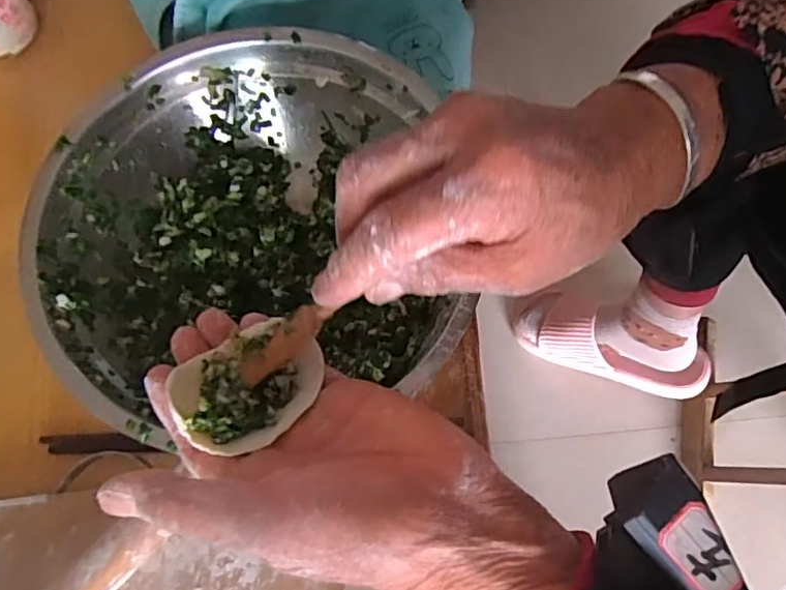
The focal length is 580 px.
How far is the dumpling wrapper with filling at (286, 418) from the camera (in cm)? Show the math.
Endpoints: (177, 431), (321, 350)
Physical span ≈ 6.8 cm
Apparent span = √((321 − 177)² + (431 − 350)²) = 165 px
Depth = focal length × physical span / apparent span = 580 × 6.8 / 165 = 23.9 cm
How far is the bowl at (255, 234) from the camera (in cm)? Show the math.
Endpoints: (26, 299), (476, 299)
Physical span ≈ 26.3 cm
Apparent span = 476 − 26 = 450 px
Depth = focal length × physical span / apparent span = 580 × 26.3 / 450 = 33.9 cm
